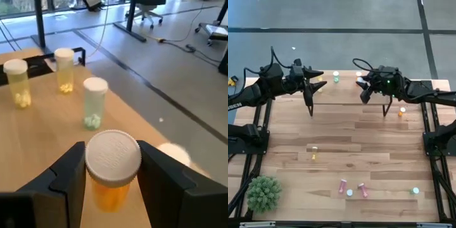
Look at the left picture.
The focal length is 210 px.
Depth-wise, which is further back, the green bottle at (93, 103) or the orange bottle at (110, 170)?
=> the green bottle
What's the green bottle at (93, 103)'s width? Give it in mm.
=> 23 mm
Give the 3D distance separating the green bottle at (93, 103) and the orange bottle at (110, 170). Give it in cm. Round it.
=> 15 cm
